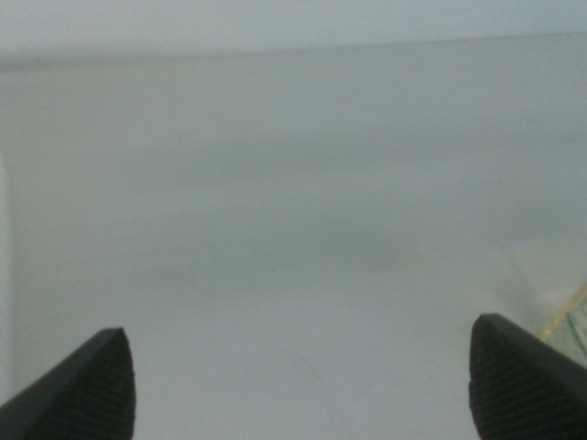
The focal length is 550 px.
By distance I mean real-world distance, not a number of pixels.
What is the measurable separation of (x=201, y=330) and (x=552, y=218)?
0.970 feet

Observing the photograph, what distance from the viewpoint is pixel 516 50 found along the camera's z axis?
613 millimetres

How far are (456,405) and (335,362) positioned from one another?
3.04 inches

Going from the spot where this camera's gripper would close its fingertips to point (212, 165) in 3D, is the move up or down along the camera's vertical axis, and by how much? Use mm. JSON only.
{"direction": "up", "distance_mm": 74}

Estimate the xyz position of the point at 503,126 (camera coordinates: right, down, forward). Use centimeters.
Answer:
(19.8, -8.8, 52.4)

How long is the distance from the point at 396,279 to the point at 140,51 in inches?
13.22

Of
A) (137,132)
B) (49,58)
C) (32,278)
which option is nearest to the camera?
(32,278)

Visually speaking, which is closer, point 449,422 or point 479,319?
point 479,319

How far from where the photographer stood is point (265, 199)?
435mm

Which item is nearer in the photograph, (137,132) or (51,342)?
(51,342)

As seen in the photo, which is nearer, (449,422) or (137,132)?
(449,422)

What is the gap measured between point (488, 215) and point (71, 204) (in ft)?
1.062

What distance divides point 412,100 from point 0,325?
397 mm

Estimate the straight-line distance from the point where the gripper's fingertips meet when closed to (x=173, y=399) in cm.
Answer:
23.1

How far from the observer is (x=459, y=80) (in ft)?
1.852

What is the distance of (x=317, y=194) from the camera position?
0.443 m

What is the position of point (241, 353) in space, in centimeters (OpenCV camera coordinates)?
(-3.3, 8.4, 34.7)

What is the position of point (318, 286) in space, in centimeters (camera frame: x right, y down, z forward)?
(1.8, 4.7, 38.5)

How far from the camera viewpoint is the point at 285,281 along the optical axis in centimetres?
38.6

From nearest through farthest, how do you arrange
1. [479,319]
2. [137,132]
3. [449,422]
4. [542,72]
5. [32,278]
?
[479,319]
[449,422]
[32,278]
[137,132]
[542,72]

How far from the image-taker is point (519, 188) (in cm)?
47.1

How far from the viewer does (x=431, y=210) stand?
0.444 meters

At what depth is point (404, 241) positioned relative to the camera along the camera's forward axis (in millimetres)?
420

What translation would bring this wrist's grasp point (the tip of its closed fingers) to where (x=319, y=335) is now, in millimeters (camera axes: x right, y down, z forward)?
(13, 46, 242)

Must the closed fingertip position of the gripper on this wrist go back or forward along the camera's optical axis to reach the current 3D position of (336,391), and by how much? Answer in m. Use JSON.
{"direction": "forward", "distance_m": 0.218}

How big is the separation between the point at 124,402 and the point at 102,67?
0.476 m

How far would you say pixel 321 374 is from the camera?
13.49 inches
